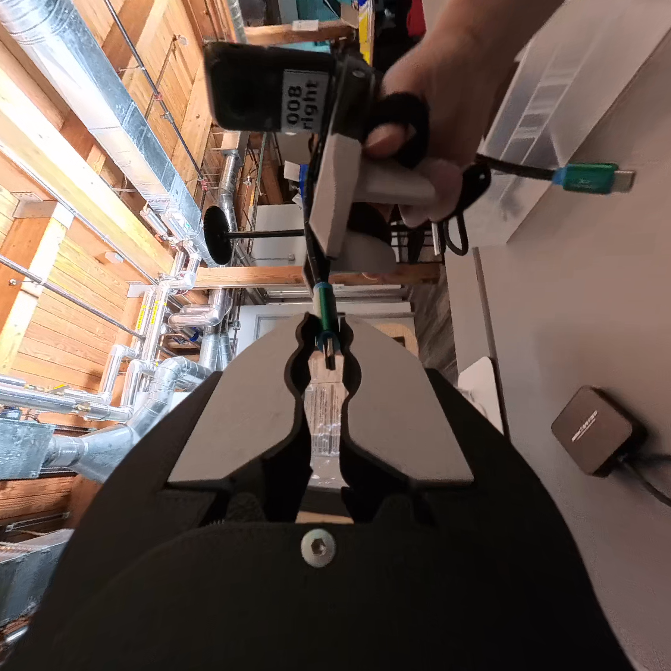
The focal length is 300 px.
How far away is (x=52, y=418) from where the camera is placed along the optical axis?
2.447m

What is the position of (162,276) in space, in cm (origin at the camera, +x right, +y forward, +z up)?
(-184.7, 317.2, 62.5)

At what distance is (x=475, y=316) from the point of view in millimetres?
569

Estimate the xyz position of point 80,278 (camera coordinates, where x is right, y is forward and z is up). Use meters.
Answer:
(-2.374, 2.747, 0.528)

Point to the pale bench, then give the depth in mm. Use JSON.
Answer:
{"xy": [590, 329], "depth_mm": 300}

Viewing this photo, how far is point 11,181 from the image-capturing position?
2098mm

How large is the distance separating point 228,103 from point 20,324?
2.701 metres

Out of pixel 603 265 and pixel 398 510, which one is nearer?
pixel 398 510

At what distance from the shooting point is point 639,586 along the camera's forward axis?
0.244 m

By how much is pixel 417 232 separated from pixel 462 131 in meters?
2.373

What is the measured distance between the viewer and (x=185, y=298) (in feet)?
11.893

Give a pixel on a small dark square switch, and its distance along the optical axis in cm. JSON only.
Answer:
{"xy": [593, 432], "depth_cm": 27.0}

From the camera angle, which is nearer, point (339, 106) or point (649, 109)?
point (339, 106)

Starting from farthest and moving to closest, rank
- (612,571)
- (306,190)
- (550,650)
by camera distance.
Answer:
(612,571)
(306,190)
(550,650)

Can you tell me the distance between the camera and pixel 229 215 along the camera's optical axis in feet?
14.132

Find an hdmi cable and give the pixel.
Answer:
(325, 318)

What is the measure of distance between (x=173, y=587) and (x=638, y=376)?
33.9 cm

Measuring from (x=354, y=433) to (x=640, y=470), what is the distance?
0.307 metres

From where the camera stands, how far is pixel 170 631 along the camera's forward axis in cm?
4.0

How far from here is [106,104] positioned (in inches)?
79.64
